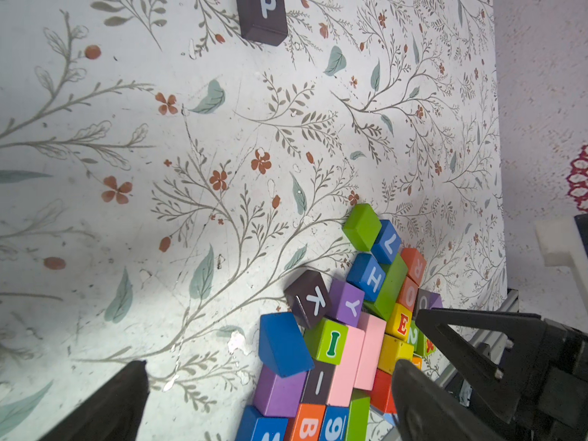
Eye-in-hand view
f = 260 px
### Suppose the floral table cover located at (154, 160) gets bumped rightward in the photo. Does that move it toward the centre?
yes

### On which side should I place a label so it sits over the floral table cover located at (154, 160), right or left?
left

